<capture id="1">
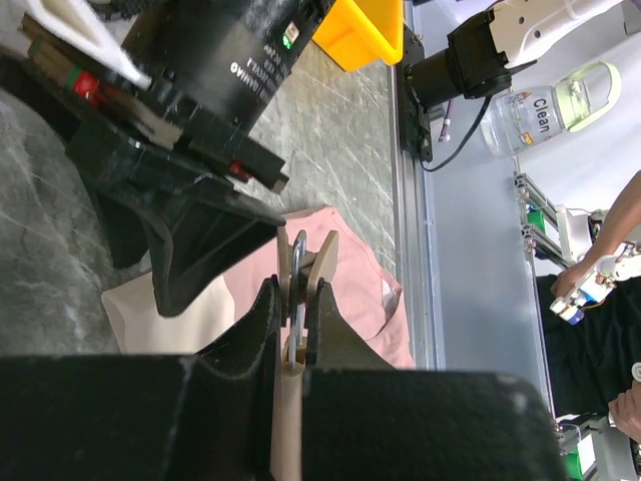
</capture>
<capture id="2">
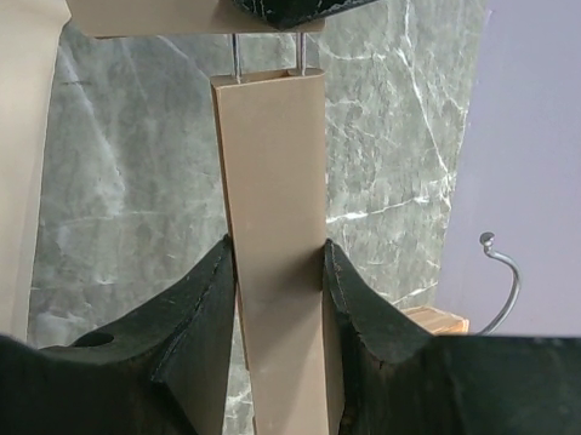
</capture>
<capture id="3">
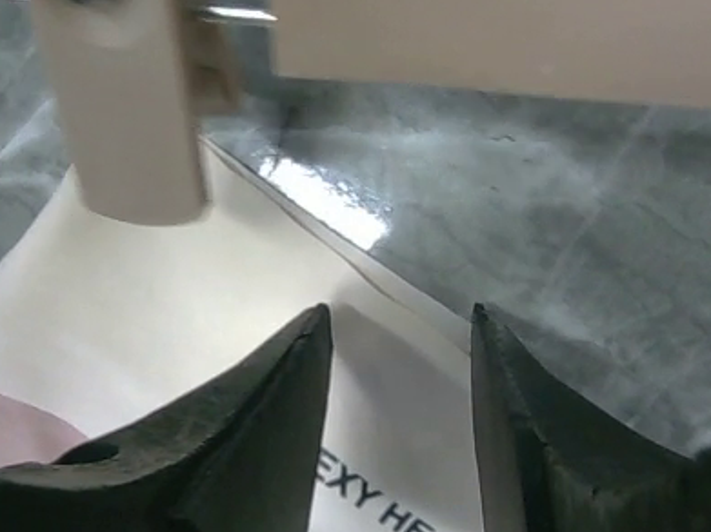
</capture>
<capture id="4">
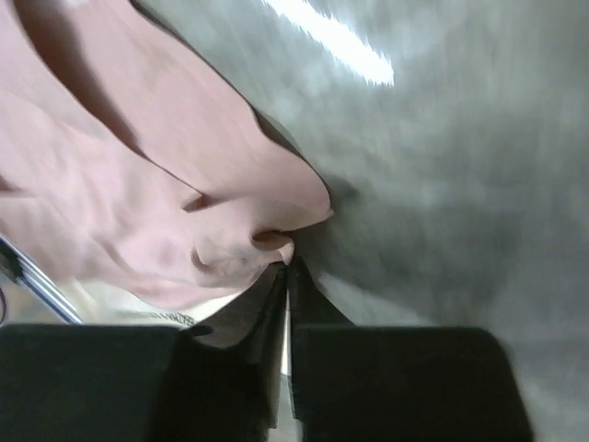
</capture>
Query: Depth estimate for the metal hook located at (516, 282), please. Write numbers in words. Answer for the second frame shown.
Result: Four hundred ninety-three millimetres.
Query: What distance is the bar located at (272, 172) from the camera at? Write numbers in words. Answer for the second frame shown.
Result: One hundred twenty-two millimetres.
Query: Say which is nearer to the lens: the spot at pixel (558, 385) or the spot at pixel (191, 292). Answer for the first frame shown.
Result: The spot at pixel (191, 292).
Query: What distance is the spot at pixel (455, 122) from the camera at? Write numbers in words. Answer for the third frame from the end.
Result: Five hundred one millimetres.
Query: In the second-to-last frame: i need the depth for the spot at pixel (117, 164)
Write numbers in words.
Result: One hundred twelve millimetres.
